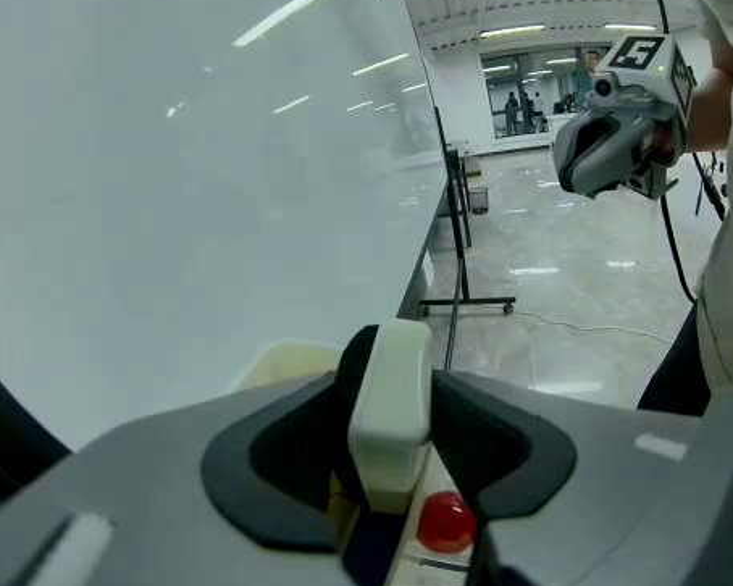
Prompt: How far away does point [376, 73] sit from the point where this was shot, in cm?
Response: 31.7cm

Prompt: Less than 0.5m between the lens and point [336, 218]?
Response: yes

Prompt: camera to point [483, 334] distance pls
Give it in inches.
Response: 49.3in

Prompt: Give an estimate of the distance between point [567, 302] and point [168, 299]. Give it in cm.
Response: 169.4cm

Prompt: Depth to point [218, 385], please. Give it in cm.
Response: 12.1cm

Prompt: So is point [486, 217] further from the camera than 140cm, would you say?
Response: yes

